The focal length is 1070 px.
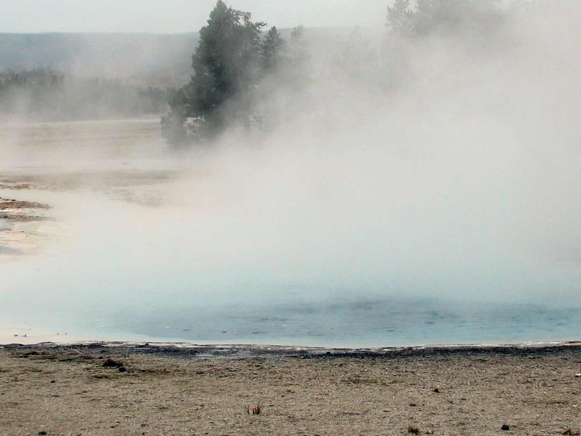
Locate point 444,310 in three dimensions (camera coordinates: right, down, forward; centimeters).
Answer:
(148, 89, 1016)

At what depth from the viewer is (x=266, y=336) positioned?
9093mm

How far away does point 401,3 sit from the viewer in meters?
36.7

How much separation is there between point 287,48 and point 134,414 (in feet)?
107

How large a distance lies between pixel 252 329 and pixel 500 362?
249 cm

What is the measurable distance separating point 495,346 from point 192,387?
8.23 ft

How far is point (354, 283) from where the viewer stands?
460 inches

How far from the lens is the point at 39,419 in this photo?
6331mm

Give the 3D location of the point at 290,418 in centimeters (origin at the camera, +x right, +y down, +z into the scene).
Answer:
(0, 118, 628)

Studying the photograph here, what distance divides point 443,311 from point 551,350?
6.96ft

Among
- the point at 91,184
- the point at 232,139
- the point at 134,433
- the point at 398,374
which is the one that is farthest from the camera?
the point at 232,139

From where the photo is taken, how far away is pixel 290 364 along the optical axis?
309 inches

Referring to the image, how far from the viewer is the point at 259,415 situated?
634cm

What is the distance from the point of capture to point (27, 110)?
66.0 meters

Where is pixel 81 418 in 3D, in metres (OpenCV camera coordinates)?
(-1.23, 1.18, 6.37)

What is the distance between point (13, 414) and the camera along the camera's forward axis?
21.1 ft

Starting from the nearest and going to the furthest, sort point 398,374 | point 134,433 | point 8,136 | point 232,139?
point 134,433 < point 398,374 < point 232,139 < point 8,136

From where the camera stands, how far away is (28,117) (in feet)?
210

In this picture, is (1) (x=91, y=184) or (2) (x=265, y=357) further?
(1) (x=91, y=184)

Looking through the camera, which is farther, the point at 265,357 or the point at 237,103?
the point at 237,103

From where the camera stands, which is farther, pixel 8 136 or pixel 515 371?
pixel 8 136

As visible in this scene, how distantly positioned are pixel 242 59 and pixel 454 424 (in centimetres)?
3216

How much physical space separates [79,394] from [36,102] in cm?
6343
